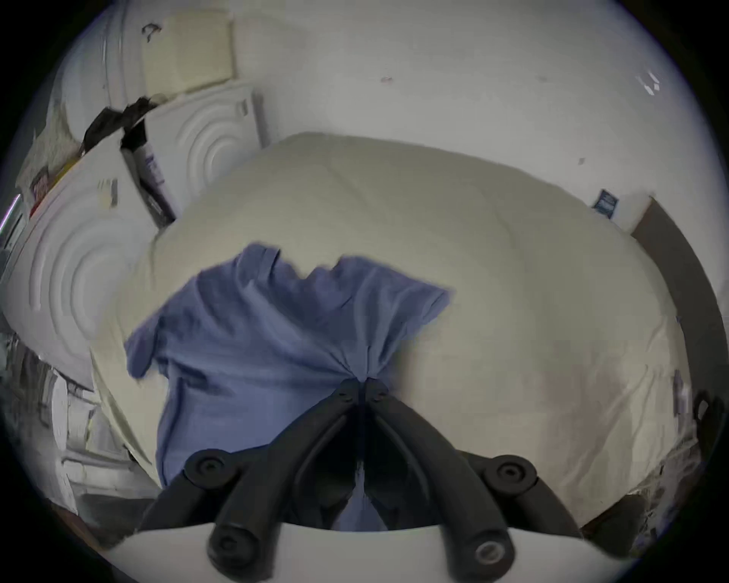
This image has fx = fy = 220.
I need to know which is nearer the camera, the point at (x=241, y=186) or the point at (x=480, y=443).
Answer:
Of the point at (x=241, y=186) and the point at (x=480, y=443), nearest the camera position is the point at (x=480, y=443).
Say whether the point at (x=315, y=326) is located less than 47cm from the camera that shot this.
Answer:
Yes.
Find how much deeper the point at (x=314, y=190) is than the point at (x=217, y=417) in this image.
Answer:
From the camera, the point at (x=314, y=190) is more distant than the point at (x=217, y=417) by 26cm.
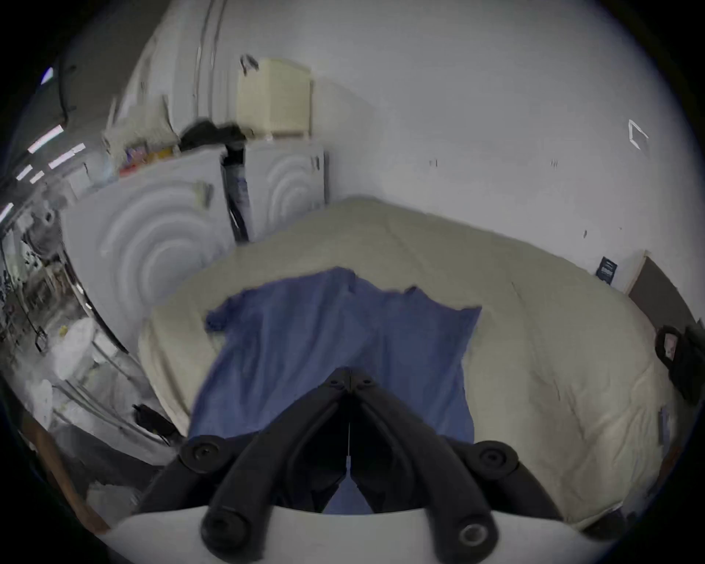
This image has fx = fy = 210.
I need to know which is nearer the camera, the point at (x=246, y=357) or the point at (x=218, y=172).
Answer:
Of the point at (x=246, y=357) and the point at (x=218, y=172), nearest the camera position is the point at (x=246, y=357).
Say whether the point at (x=201, y=194) is located less than 20cm from the camera that shot this.
Answer:
No.
Find how much deeper the point at (x=319, y=275) is than the point at (x=380, y=311) in this image.
Answer:
From the camera, the point at (x=319, y=275) is more distant than the point at (x=380, y=311) by 8cm.
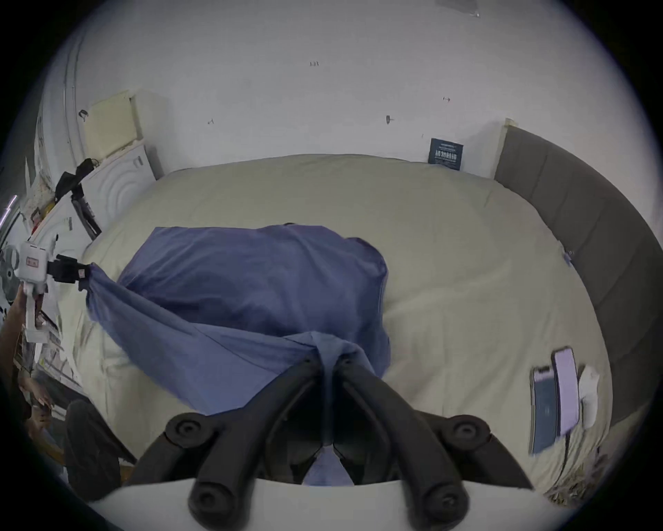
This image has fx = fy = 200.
I need to know which is nearer the camera, the point at (x=313, y=260) or the point at (x=364, y=389).
Answer:
Of the point at (x=313, y=260) and the point at (x=364, y=389), nearest the camera position is the point at (x=364, y=389).
Say whether the point at (x=501, y=269) is located less than 64cm from the camera that shot this.
Answer:
Yes.
Find how much deeper the point at (x=361, y=94) is than the point at (x=338, y=268) in this image.
Answer:
From the camera, the point at (x=361, y=94) is more distant than the point at (x=338, y=268) by 37cm.
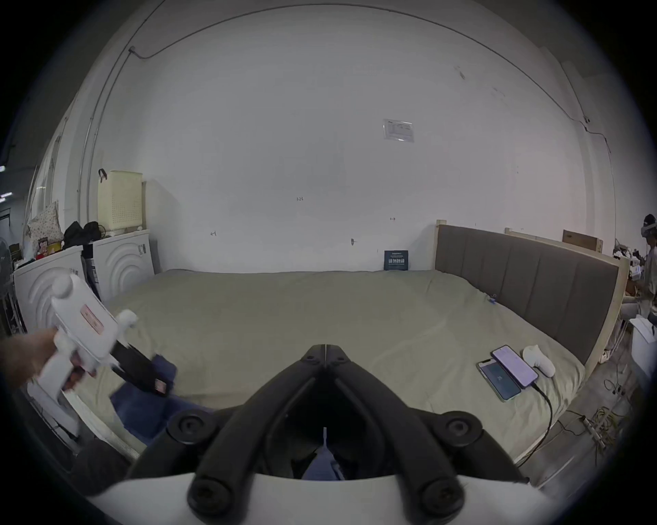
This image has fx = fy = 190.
I need to know which is nearer the camera, the point at (x=450, y=278) or the point at (x=197, y=247).
Answer:
Of the point at (x=450, y=278) and the point at (x=197, y=247), nearest the camera position is the point at (x=450, y=278).
Say whether the point at (x=246, y=231) is located less than 200cm from the camera that shot this.
Answer:
Yes.
